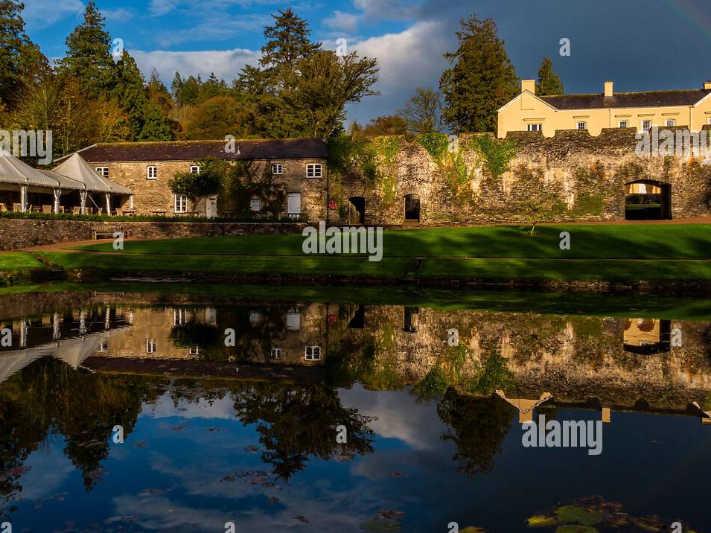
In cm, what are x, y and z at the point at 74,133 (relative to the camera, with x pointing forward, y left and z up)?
(5231, 2641, 1246)

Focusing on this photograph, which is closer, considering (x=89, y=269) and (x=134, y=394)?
(x=134, y=394)

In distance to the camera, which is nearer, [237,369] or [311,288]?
[237,369]

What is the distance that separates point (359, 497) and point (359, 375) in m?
4.18

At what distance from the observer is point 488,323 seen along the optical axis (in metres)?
13.7

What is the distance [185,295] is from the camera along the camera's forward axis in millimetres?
18886

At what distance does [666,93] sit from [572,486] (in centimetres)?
5882

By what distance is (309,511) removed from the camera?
454cm

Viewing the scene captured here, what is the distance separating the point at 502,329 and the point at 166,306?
9.55 meters

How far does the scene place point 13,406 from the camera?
6.89 meters

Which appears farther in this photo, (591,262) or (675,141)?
(675,141)

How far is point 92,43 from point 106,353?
69160mm

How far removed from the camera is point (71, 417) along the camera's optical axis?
6660 millimetres

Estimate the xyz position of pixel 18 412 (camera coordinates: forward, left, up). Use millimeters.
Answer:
(6715, 4108, -1773)

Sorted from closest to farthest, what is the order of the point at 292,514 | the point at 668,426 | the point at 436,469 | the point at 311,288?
the point at 292,514 < the point at 436,469 < the point at 668,426 < the point at 311,288

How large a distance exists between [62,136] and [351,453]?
5355 centimetres

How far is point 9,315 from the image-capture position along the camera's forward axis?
1441 cm

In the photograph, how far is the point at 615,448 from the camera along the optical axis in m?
5.99

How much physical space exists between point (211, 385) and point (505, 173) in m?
35.7

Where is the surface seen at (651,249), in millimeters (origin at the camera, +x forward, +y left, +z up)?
(24875, -12939, 722)

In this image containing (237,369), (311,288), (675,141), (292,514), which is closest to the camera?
(292,514)

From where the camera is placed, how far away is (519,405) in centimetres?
736

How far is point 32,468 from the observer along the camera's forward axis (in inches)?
207
